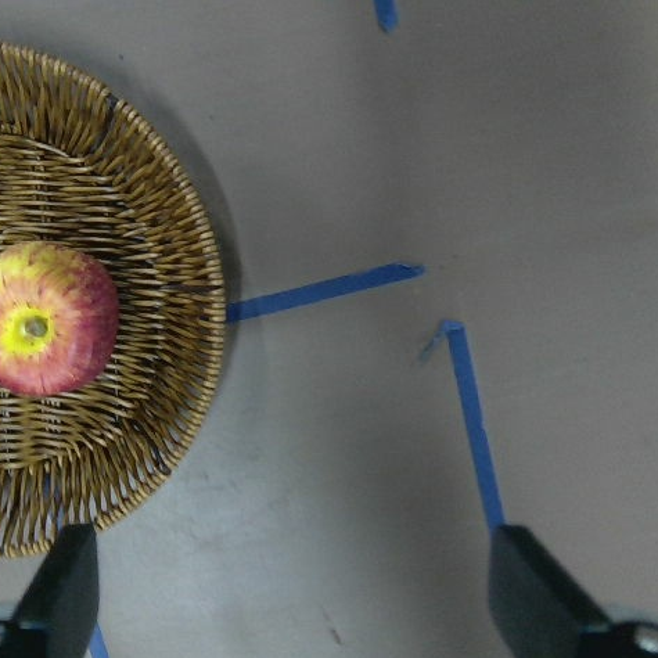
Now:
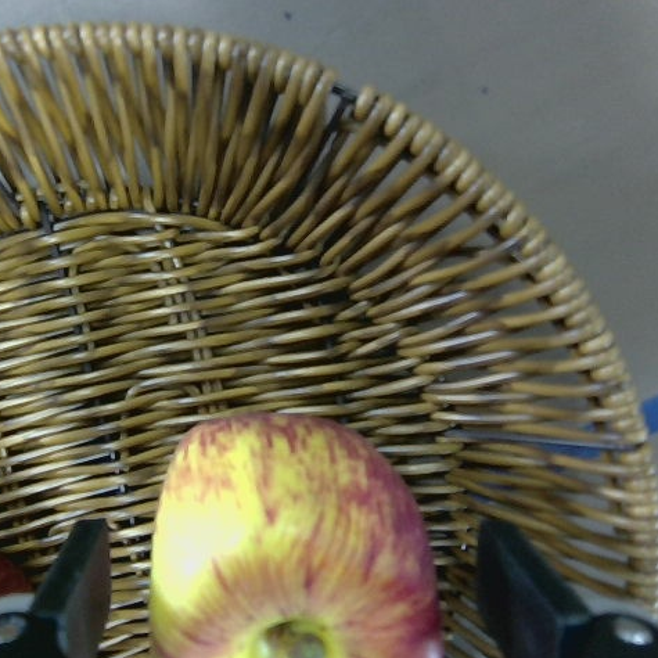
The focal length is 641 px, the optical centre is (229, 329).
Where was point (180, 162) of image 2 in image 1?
[47, 117]
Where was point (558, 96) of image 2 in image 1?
[249, 126]
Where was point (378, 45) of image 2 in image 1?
[164, 81]
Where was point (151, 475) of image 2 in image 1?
hidden
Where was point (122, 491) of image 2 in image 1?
out of view
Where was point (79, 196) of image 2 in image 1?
out of view
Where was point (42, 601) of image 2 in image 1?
on the gripper
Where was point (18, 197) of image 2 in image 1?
out of view
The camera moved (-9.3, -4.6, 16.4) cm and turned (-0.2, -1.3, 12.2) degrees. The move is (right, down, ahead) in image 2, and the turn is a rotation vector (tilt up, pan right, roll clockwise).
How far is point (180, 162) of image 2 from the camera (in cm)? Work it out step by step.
Match in image 1: (47, 117)
Lens distortion: small
Without the rotation = (47, 117) rotated by (0.2, 1.3, -12.2) degrees = (22, 157)
Disparity in x = 22 - 180 = -158 px
Pixels from centre = 22 - 229 = -207 px
Depth = (focal length * move right - pixels from centre * move ahead) / disparity = (641 * (-9.3) - (-207) * 16.4) / (-158) = (-5961.3 - (-3394.8)) / (-158) = -2566.5 / (-158) = 16.2 cm
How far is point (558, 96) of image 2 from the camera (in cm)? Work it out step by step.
Match in image 1: (249, 126)
Lens distortion: small
Without the rotation = (249, 126) rotated by (0.2, 1.3, -12.2) degrees = (220, 122)
Disparity in x = 220 - 558 = -338 px
Pixels from centre = 220 - 229 = -9 px
Depth = (focal length * move right - pixels from centre * move ahead) / disparity = (641 * (-9.3) - (-9) * 16.4) / (-338) = (-5961.3 - (-147.6)) / (-338) = -5813.7 / (-338) = 17.2 cm
